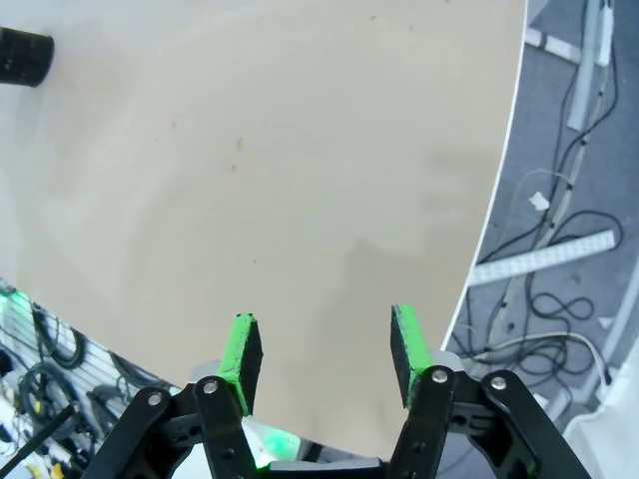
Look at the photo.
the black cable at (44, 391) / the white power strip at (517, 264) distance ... 147 centimeters
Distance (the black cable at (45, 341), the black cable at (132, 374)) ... 29 centimeters
